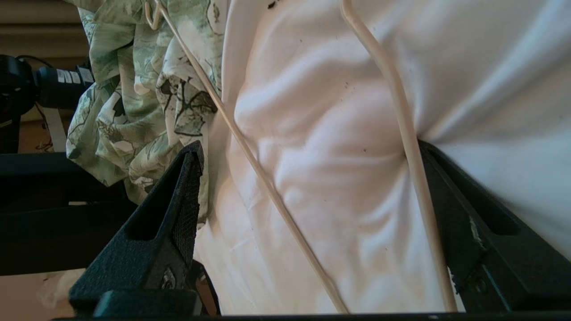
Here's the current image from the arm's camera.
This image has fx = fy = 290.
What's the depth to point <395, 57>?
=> 0.090 m
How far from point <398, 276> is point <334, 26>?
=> 0.096 m
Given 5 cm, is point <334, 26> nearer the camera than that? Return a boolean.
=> false
